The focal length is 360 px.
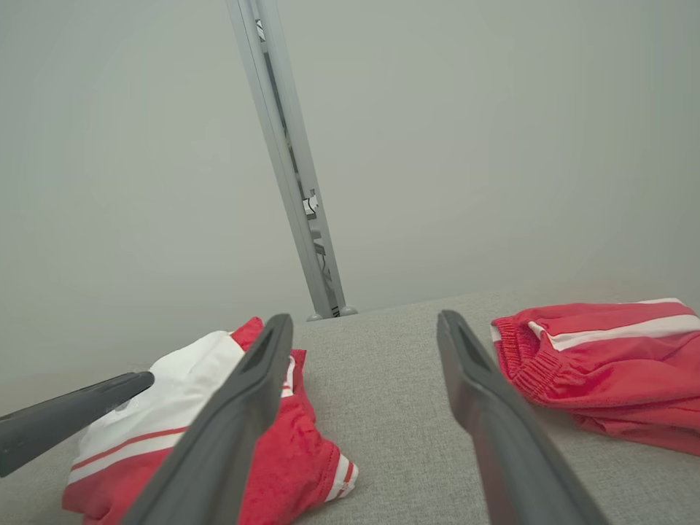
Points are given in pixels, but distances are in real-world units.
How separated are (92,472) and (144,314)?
616mm

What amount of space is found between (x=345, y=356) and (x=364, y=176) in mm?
406

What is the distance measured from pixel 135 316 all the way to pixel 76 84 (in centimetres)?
43.7

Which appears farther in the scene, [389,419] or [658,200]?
[658,200]

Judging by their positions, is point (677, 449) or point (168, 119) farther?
point (168, 119)

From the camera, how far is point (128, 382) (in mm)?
212

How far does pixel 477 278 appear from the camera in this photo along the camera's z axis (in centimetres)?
73.6

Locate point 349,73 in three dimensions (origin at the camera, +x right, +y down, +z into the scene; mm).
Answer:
(0, -319, 630)

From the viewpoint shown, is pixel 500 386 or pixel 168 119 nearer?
pixel 500 386

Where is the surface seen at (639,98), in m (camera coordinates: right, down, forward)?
(0.498, -0.284, 0.610)

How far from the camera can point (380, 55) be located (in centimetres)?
61.9

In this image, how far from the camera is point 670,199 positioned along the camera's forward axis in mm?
658

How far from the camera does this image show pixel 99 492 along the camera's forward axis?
0.198 m

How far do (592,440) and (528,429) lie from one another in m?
0.203

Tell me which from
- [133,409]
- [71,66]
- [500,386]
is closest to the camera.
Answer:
[500,386]

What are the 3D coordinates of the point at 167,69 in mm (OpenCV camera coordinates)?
(-302, -318, 619)

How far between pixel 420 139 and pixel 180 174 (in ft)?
1.446

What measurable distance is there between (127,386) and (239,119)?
55.1 cm

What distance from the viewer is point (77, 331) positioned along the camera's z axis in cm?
77.4

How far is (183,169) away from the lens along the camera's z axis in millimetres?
675

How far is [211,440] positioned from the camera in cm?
6.5

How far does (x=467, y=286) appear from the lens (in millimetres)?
741

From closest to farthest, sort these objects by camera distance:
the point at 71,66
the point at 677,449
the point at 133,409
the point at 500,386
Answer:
the point at 500,386
the point at 677,449
the point at 133,409
the point at 71,66
